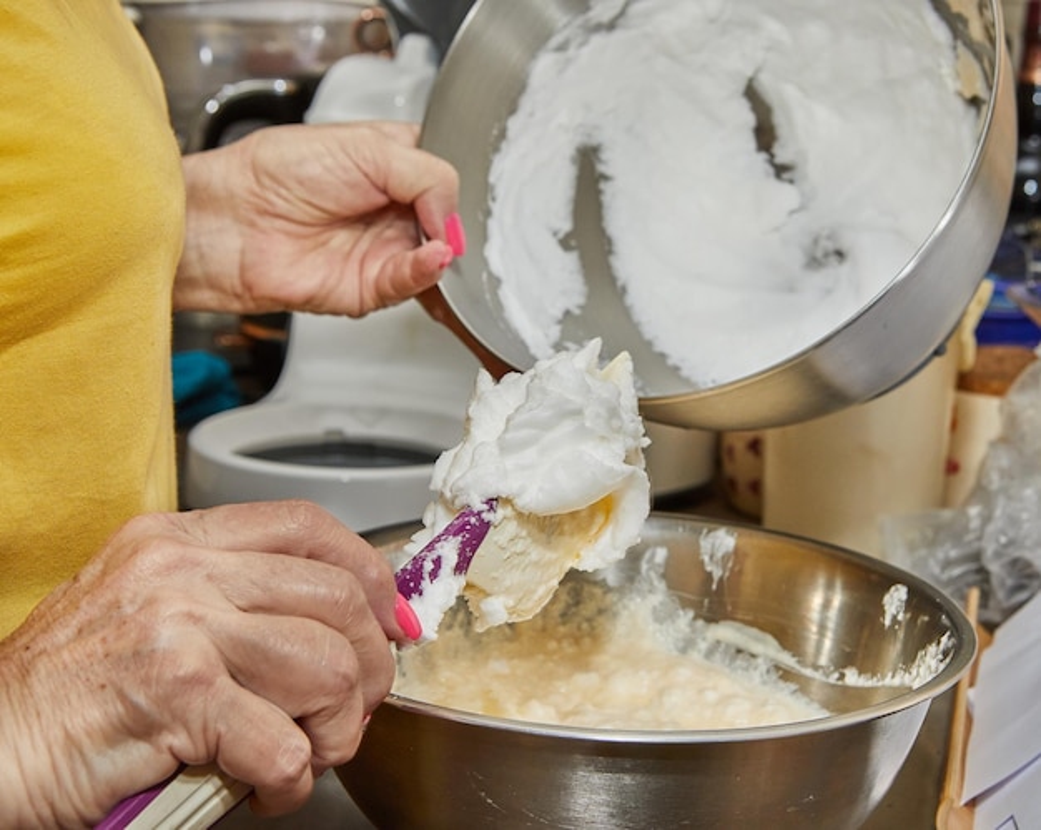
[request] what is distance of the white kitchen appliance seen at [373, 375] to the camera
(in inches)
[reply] Roughly 50.9 in
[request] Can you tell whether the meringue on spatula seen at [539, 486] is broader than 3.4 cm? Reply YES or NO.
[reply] YES
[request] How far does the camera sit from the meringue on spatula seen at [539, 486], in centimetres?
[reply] Roughly 81.0 cm
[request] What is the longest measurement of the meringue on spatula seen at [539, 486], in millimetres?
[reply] Roughly 142 mm
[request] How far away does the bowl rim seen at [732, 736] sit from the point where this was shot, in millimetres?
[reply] Roughly 765 mm
